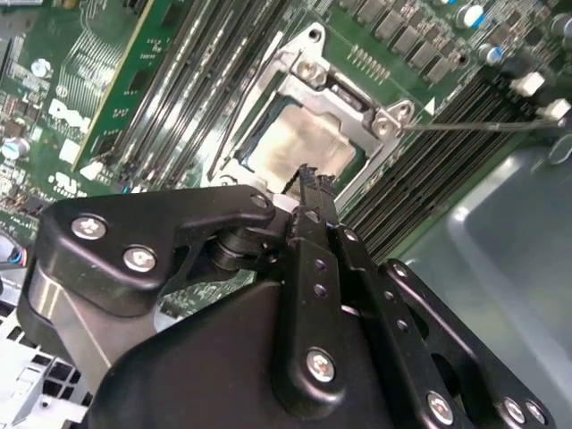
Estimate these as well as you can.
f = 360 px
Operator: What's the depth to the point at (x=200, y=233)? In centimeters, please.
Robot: approximately 9.3 cm
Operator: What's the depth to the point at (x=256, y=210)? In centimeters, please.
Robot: approximately 10.7 cm
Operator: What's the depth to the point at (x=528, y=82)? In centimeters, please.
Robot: approximately 14.9 cm
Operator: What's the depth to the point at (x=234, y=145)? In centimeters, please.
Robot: approximately 17.6 cm
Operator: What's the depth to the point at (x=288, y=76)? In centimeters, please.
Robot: approximately 15.8 cm
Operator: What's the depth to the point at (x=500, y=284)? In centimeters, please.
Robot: approximately 15.7 cm
